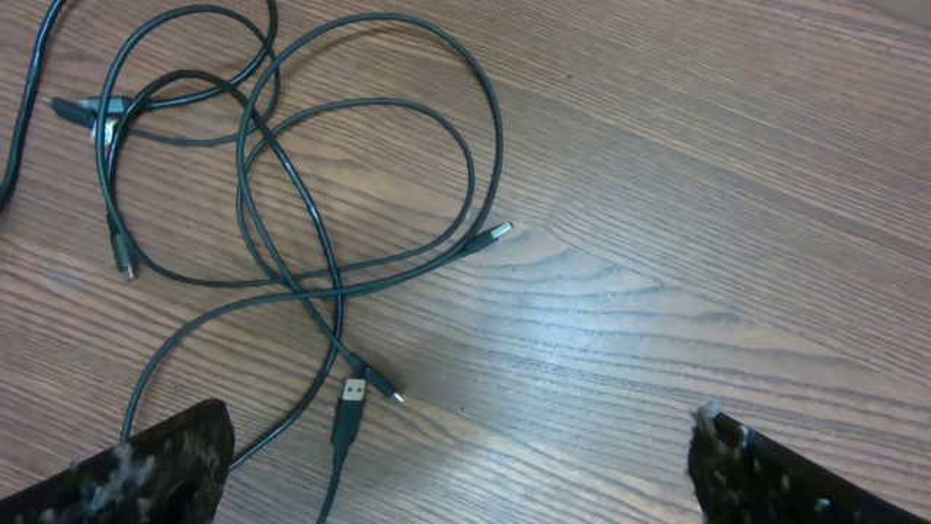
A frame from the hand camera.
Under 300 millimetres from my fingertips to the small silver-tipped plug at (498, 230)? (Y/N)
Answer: Y
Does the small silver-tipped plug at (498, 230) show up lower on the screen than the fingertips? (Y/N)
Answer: N
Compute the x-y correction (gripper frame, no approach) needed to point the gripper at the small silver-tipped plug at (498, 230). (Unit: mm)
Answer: 20 millimetres to the right, 40 millimetres down
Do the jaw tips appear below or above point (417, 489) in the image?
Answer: above
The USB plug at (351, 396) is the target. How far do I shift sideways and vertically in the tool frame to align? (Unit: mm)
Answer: 65 millimetres to the left, 114 millimetres down
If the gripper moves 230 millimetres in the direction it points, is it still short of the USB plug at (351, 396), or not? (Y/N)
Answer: N
